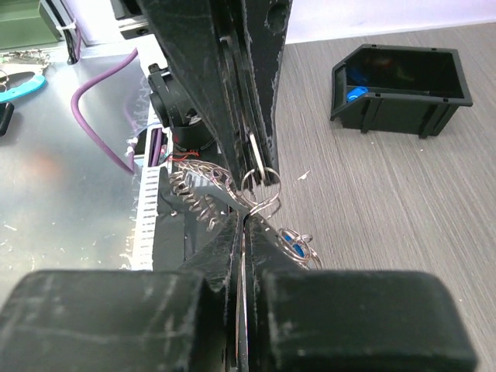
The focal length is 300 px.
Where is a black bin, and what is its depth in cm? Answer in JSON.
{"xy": [386, 81], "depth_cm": 51.2}
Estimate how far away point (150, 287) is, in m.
0.03
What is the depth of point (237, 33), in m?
0.10
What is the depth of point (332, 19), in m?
0.64
